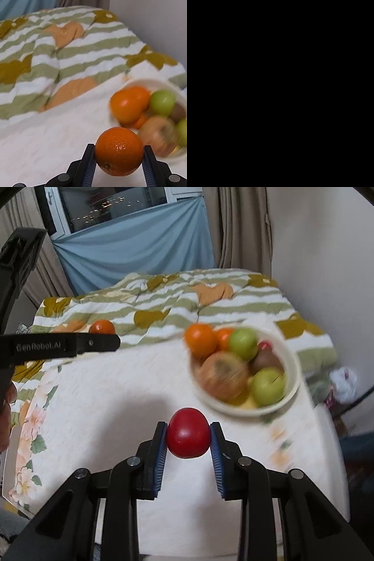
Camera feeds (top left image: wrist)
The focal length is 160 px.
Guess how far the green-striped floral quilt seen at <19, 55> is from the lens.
68.2cm

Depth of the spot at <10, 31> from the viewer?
81.8cm

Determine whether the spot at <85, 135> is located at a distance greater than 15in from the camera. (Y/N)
N

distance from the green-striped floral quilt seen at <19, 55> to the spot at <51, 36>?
18.1cm

